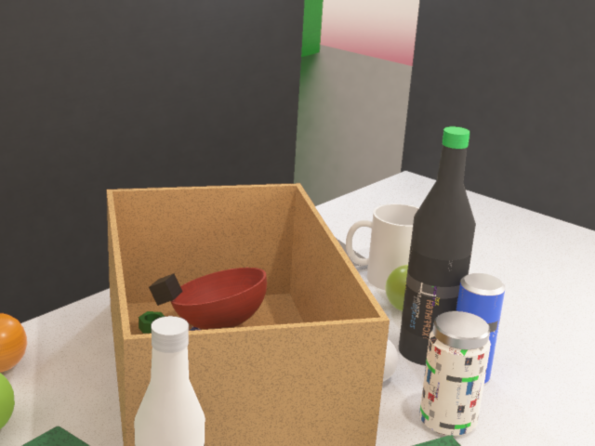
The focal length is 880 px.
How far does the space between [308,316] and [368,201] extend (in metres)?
0.50

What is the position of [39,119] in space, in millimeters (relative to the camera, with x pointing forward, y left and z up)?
(1458, 425, 171)

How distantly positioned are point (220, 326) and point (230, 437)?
21.1cm

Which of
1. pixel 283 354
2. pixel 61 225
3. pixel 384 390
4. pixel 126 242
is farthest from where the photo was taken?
pixel 61 225

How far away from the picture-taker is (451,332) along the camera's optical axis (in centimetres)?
94.6

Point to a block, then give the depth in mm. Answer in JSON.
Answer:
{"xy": [165, 289], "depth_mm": 1083}

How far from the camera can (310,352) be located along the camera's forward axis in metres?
0.87

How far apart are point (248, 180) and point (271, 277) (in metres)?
0.68

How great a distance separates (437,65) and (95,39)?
0.64 meters

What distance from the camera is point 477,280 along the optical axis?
105.4 cm

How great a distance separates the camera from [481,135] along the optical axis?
1.66m

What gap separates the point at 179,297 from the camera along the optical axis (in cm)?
113.8

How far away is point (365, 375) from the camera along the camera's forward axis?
899 millimetres

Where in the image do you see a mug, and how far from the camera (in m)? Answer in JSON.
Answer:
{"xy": [385, 241], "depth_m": 1.280}

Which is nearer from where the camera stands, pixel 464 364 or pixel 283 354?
pixel 283 354

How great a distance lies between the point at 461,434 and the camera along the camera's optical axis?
0.98 metres

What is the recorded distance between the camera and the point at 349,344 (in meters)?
0.88

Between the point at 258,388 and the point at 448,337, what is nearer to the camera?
the point at 258,388

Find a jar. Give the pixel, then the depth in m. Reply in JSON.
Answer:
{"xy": [455, 373], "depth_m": 0.951}

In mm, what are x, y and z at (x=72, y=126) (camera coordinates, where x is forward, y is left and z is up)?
(1512, 385, 164)
